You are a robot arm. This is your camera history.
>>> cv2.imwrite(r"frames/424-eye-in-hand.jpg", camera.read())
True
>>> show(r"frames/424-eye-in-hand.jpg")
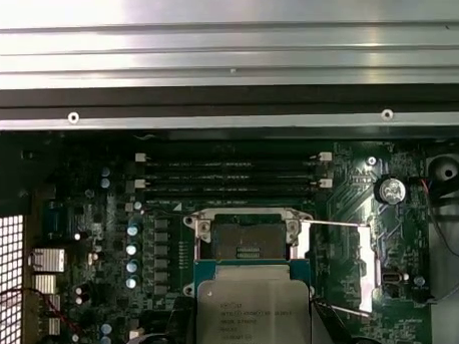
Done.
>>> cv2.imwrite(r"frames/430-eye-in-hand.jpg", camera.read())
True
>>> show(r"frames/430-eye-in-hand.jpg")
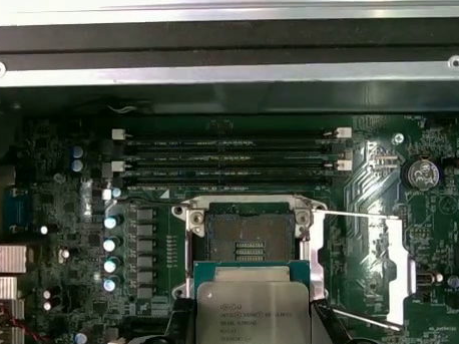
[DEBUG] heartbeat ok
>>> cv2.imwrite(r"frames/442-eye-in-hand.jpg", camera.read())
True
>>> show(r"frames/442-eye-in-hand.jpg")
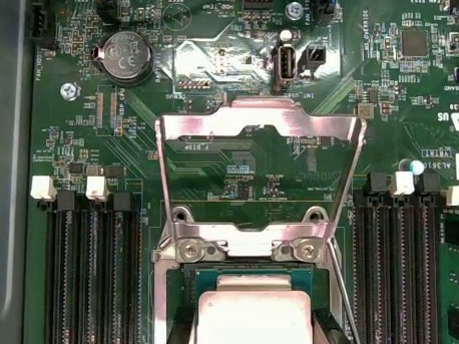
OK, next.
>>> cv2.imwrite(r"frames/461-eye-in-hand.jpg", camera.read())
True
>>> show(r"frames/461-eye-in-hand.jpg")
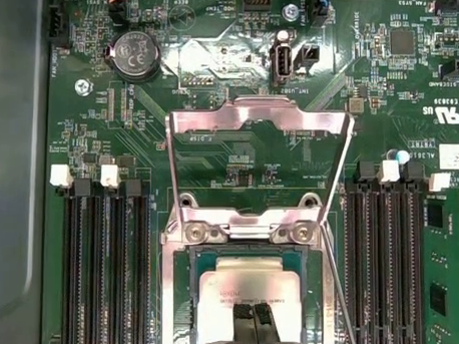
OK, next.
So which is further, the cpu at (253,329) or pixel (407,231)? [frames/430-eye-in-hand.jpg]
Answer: pixel (407,231)
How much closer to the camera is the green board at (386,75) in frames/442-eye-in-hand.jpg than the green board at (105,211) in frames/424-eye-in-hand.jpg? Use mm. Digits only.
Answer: 155
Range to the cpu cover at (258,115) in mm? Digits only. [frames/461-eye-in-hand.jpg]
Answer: 125
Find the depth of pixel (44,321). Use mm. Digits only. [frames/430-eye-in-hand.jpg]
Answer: 266
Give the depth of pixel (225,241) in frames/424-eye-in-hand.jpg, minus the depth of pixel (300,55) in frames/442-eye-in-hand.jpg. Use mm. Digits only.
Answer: 150
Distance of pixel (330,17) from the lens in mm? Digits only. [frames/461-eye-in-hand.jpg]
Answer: 182
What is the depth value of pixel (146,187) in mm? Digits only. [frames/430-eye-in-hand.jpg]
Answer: 267
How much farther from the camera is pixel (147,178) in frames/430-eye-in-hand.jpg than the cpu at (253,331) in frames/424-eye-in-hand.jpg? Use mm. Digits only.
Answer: 115
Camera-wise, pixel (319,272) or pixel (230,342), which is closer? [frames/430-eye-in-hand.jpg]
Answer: pixel (230,342)
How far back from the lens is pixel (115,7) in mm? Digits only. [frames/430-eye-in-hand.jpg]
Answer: 283
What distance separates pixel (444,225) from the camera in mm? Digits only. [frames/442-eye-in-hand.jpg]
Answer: 156
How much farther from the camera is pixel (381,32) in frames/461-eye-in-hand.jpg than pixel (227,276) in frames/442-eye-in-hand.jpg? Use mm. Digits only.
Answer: 30
